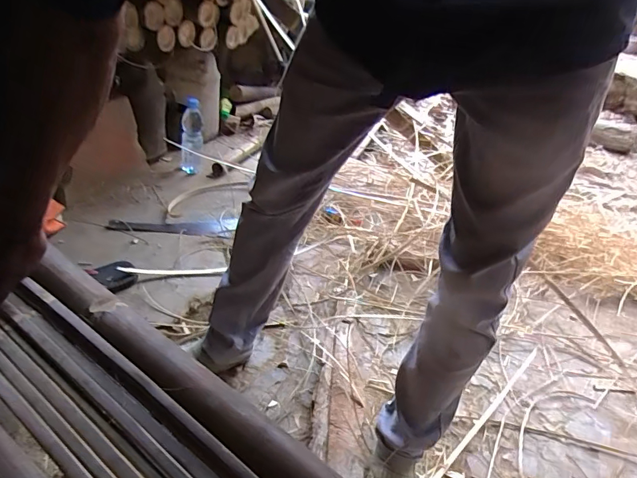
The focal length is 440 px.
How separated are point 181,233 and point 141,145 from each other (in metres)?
0.31

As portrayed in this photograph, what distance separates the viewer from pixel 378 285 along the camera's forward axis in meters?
1.15

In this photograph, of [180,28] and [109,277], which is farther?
[180,28]

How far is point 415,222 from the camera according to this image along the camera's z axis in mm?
1337

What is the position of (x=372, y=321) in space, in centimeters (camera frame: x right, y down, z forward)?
(13.1, 20.4, 108.3)

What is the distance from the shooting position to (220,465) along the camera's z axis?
0.40 m

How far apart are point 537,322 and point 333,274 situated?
554mm

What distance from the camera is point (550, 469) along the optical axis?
841 millimetres

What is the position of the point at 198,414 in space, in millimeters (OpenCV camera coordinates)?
(-121, 177, 430)

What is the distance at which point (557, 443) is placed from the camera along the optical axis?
896 millimetres

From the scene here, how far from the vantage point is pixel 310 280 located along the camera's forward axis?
116.1 cm

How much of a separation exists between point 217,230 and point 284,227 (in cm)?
52.3

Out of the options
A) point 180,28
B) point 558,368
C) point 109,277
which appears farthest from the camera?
point 180,28

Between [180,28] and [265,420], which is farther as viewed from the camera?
[180,28]

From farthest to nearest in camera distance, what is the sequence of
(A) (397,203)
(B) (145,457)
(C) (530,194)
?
(A) (397,203), (C) (530,194), (B) (145,457)

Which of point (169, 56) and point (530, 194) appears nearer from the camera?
point (530, 194)

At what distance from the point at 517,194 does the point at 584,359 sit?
79.7 centimetres

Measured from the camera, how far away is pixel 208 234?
1.19m

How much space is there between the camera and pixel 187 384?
460mm

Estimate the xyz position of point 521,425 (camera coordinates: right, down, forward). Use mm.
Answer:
(416, 385, 902)

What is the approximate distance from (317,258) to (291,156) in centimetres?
58.7

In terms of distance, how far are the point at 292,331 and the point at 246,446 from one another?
1.899ft

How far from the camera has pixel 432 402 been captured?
681mm
